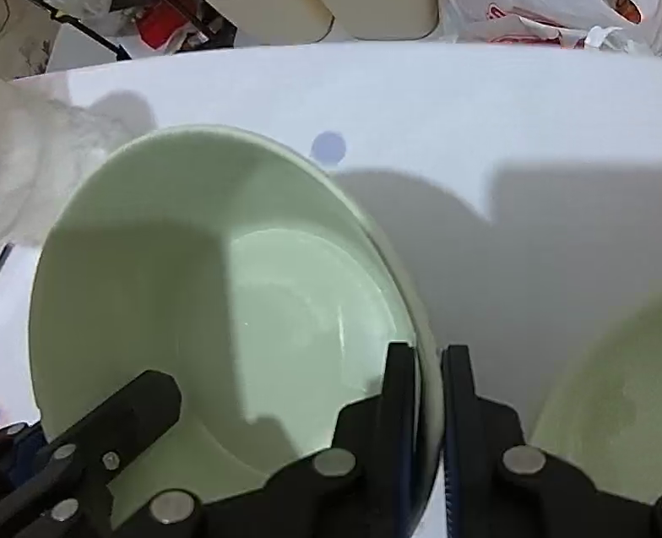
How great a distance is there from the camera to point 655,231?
0.525 ft

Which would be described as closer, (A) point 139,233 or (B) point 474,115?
(A) point 139,233

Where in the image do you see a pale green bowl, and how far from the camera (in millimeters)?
(227, 273), 158 millimeters

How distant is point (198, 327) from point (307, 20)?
88.4cm

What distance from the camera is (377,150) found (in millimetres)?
202

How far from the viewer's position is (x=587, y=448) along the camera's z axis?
0.157 meters

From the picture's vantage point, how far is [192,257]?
0.154 metres

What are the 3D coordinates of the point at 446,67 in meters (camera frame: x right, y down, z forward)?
(0.045, -0.081, 0.193)

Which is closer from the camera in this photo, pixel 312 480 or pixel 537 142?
pixel 312 480

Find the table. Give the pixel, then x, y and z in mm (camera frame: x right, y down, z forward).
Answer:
[531,121], at (75, -56, 180)

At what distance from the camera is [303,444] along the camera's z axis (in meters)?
0.154

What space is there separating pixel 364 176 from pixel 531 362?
0.096 m

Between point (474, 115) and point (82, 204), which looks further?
point (474, 115)

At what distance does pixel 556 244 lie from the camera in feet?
0.571

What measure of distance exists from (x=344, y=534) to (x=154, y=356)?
106 mm

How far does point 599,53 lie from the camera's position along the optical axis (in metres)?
0.171

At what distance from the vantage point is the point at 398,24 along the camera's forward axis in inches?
33.53

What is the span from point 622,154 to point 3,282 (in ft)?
1.138

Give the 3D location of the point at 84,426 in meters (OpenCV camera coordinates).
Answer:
(-0.065, 0.041, 0.119)
